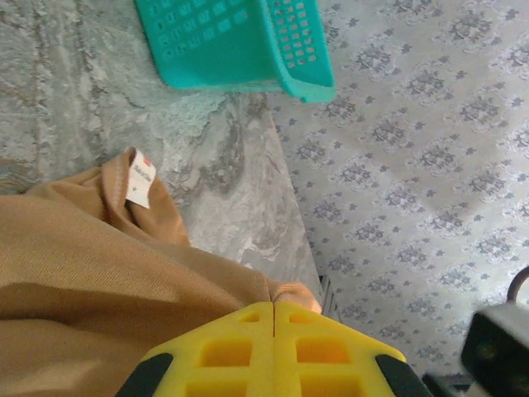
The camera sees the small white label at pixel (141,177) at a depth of 197 millimetres.
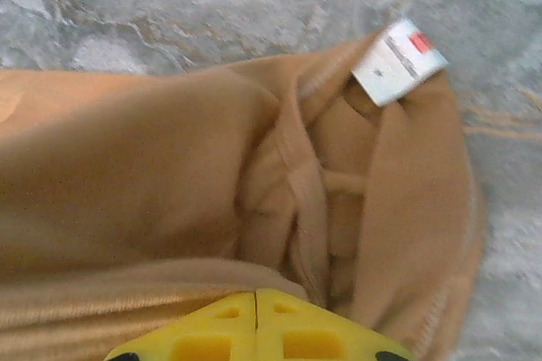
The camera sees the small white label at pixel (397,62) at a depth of 153 millimetres.
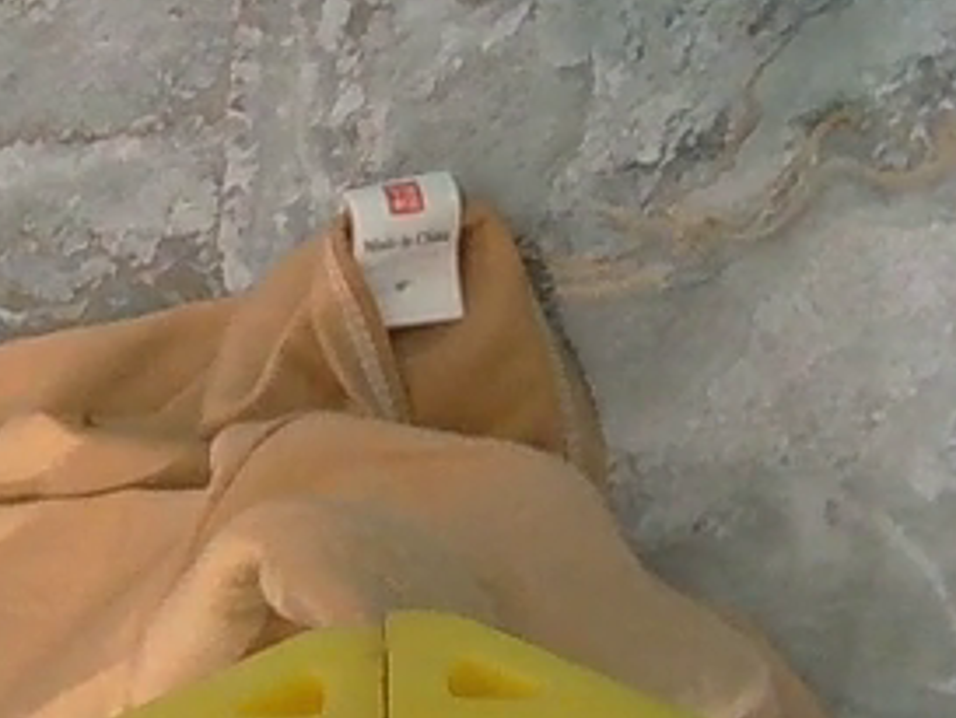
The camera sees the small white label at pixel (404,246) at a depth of 293 millimetres.
